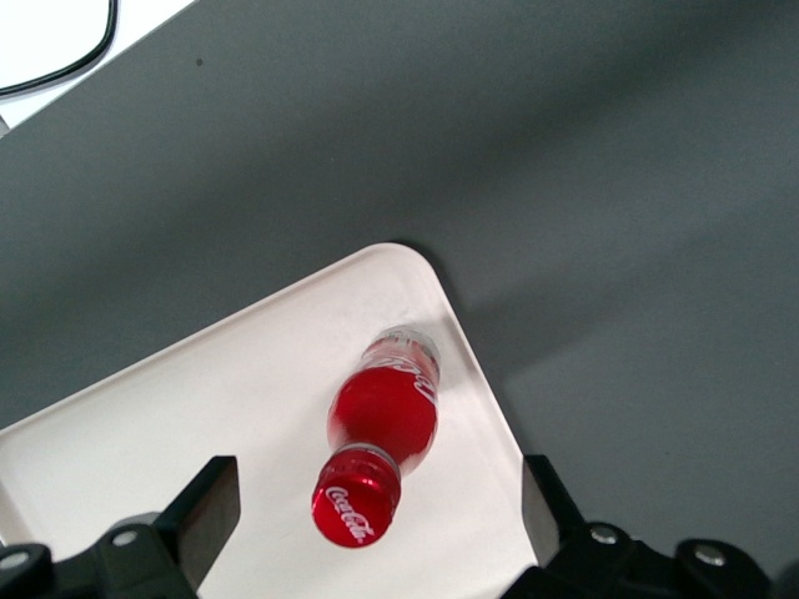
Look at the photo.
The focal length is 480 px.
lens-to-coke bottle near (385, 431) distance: 194 millimetres
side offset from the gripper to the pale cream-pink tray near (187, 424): Left 146 millimetres
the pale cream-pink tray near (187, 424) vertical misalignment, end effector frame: Down 59 millimetres
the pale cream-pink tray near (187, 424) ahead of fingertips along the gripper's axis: 179 millimetres
